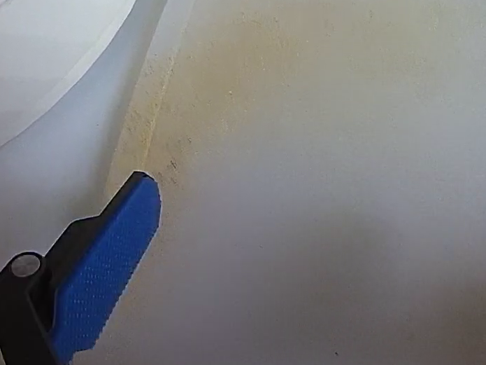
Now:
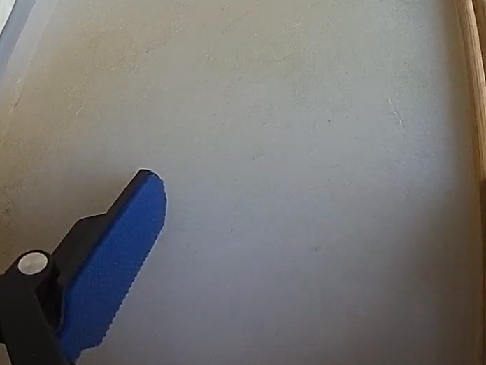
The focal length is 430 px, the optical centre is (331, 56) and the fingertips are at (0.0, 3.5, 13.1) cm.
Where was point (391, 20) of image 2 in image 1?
[478, 47]
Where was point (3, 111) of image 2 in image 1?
[158, 74]
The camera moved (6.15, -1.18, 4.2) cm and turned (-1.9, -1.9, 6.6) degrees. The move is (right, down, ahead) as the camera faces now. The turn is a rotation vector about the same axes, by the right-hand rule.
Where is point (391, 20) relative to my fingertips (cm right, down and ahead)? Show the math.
Match in image 1: (478, 47)
Lens distortion: too large to triangulate
Estimated depth ≈ 15.5 cm
Right of the camera = (x − centre x) × depth ÷ focal length = (391 − 331) × 15.5 ÷ 430 = 2.2 cm
Down from the camera = (y − centre y) × depth ÷ focal length = (20 − 56) × 15.5 ÷ 430 = -1.3 cm
Offset = (right, down, depth) − fingertips = (2.2, -1.3, 15.5) − (0.0, 3.5, 13.1) = (2.2, -4.8, 2.4) cm
Is that point where the fingertips would close? no
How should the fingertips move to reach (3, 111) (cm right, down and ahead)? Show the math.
Match in image 1: (158, 74)
Lens distortion: too large to triangulate
Estimated depth ≈ 13.2 cm
Right of the camera ≈ -12.9 cm
Down from the camera ≈ 2.2 cm
Offset = (right, down, depth) − fingertips = (-12.9, 2.2, 13.2) − (0.0, 3.5, 13.1) = (-12.9, -1.3, 0.1) cm
Is that point where the fingertips would close? no
